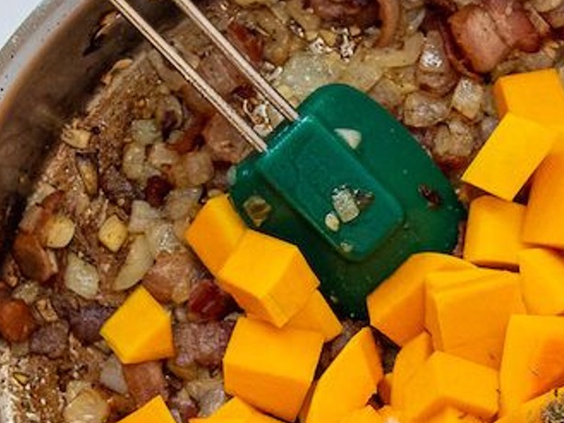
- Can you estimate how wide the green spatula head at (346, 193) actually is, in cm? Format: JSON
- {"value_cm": 6}
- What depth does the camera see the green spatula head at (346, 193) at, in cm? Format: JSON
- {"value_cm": 59}
